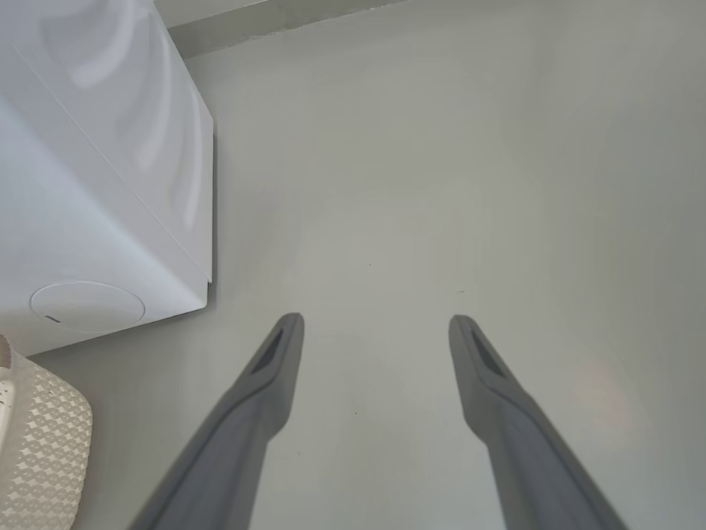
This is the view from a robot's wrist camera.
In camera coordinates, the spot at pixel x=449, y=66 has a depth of 66.3cm.
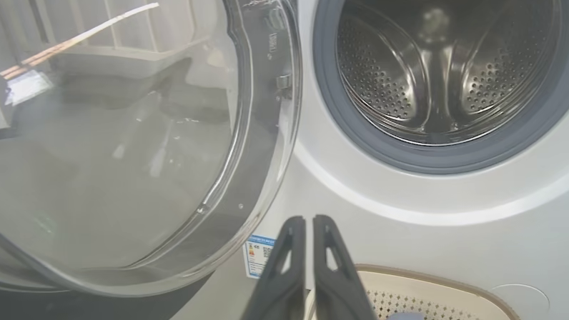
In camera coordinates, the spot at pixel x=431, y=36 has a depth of 68.5cm.
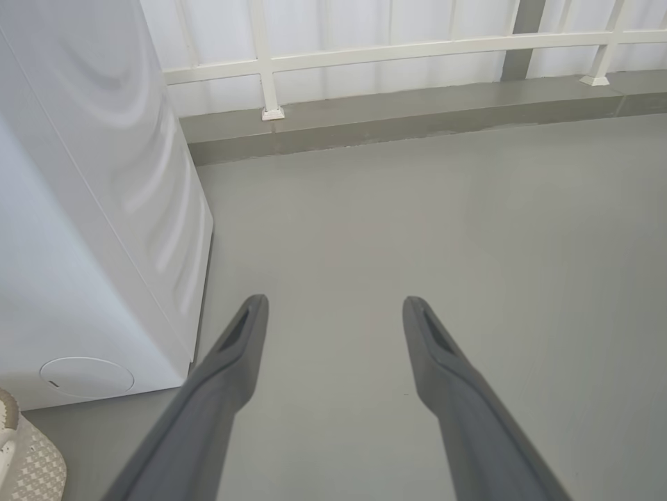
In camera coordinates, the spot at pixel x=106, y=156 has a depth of 33.4cm.
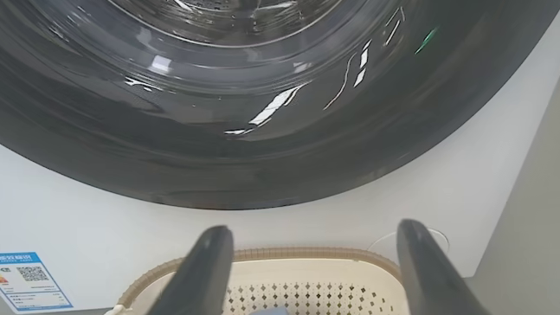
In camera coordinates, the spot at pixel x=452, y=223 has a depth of 46.4cm.
